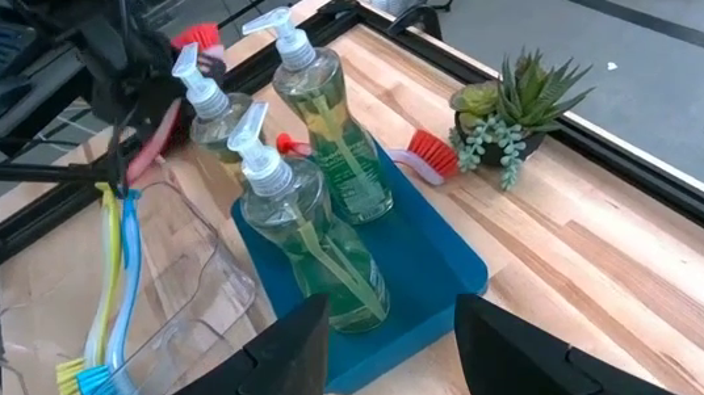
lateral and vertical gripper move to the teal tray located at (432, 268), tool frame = 6.7 centimeters to the right / 13.3 centimeters down
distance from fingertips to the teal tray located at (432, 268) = 34.3 centimeters
